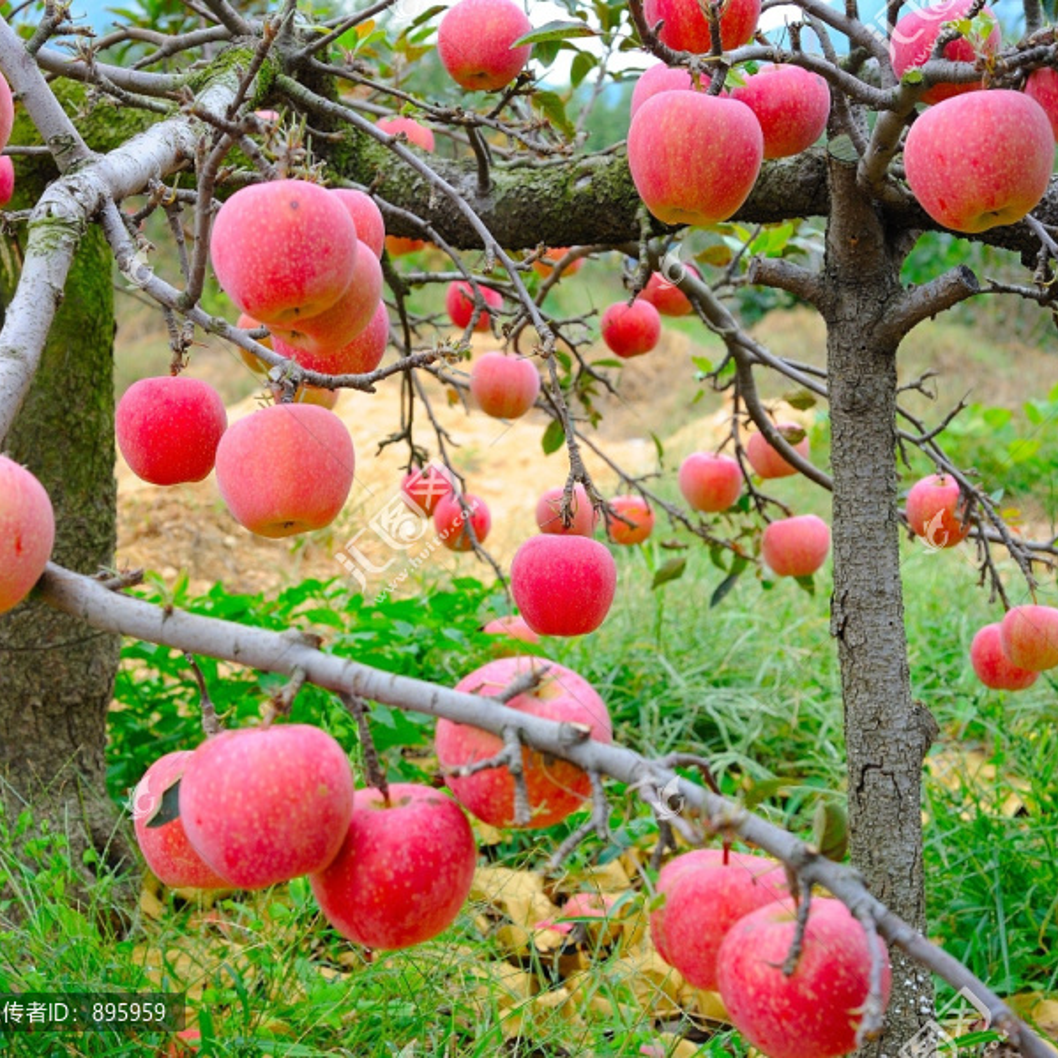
the cluster of apples at (348, 827) camera distance (cm) ... 76.0
the red apple at (537, 767) z distance from camera (cm) ... 77.1
direct distance the cluster of apples at (348, 827)–the red apple at (537, 767) (cm) ... 9.6
lens-to-point at (271, 276) distance (cm) ... 82.9
nearer to lens (the point at (873, 438) / the point at (265, 756)) ... point at (265, 756)
camera-to-point at (274, 850) distance (cm) ... 71.6
dist the point at (873, 438) to the point at (271, 276) (cm) ... 60.4
